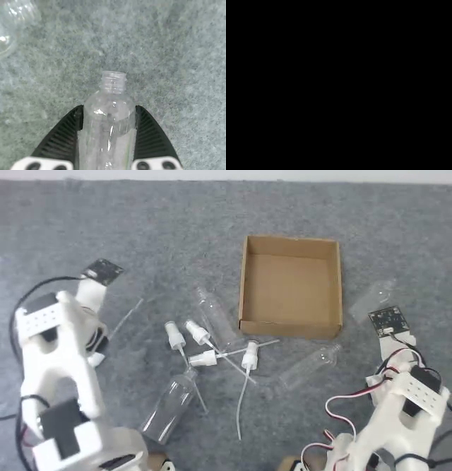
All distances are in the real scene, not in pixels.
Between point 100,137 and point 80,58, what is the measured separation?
2.60 inches

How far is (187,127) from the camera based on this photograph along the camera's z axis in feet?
0.518

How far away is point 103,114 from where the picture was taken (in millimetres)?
128

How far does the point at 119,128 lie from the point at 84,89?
0.044 m

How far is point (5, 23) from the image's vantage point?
0.108 metres

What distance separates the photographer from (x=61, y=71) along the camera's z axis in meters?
0.122

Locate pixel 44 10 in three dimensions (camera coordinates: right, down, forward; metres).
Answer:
(-0.049, -0.051, 0.110)

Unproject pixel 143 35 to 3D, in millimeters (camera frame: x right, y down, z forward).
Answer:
(22, -39, 126)

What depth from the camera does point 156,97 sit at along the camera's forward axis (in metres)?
0.143

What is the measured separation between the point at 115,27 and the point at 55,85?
64 millimetres

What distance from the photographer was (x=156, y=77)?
5.42 inches

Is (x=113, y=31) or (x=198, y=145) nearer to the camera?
(x=113, y=31)

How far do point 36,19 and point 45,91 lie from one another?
5.2 cm

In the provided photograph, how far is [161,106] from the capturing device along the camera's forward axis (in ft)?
0.481

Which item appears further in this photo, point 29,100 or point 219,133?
point 219,133

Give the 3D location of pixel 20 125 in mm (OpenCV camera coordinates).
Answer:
(-77, 32, 128)

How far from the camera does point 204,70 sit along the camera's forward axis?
5.67 inches

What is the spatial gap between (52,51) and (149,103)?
9.1 cm

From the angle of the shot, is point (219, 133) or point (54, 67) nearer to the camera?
point (54, 67)

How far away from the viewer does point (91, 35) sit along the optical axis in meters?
0.119

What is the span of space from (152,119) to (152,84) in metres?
0.041
